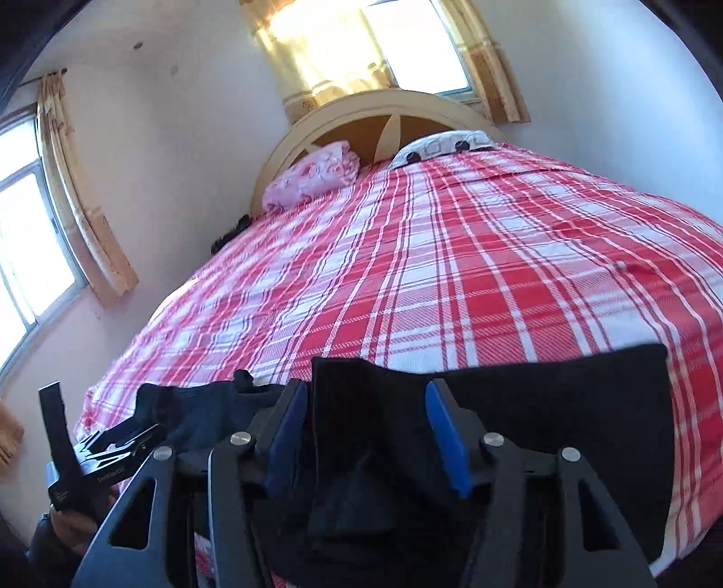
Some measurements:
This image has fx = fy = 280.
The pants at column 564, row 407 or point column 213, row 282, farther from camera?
Point column 213, row 282.
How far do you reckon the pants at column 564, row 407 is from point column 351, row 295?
Approximately 26.6 cm.
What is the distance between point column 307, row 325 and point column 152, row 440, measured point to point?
Approximately 21.8 cm.
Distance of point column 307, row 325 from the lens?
Approximately 31.7 cm.
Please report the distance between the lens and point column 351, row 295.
Approximately 34.2 cm.
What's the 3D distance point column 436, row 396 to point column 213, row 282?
Approximately 80.3 cm.
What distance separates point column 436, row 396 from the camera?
Approximately 10.5 cm.
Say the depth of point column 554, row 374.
Approximately 13.6 cm.
